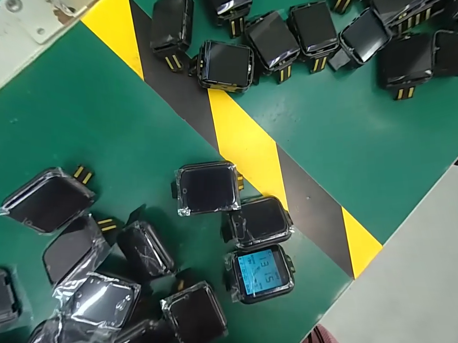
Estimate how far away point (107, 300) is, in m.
0.147
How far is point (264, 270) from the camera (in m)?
0.162
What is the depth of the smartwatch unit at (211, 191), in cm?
16.5
